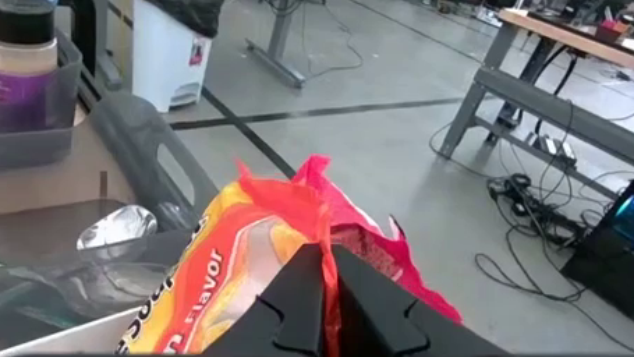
pixel (x=460, y=84) depth value: 13.1 feet
pixel (x=369, y=20) z distance from camera: 16.7 feet
pixel (x=542, y=25) depth: 6.6 feet
further back: pixel (x=573, y=18) or pixel (x=417, y=148): pixel (x=417, y=148)
